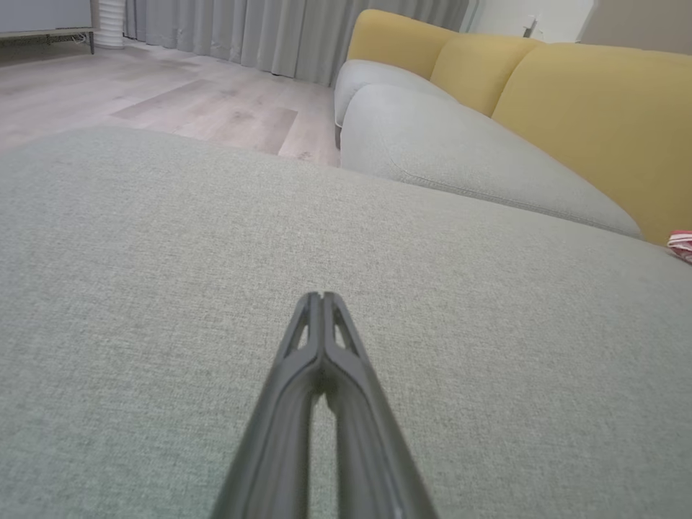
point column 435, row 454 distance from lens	15.3 centimeters.
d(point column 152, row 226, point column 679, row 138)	99.5 centimeters.
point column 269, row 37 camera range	321.4 centimeters.
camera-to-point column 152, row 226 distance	22.6 centimeters.
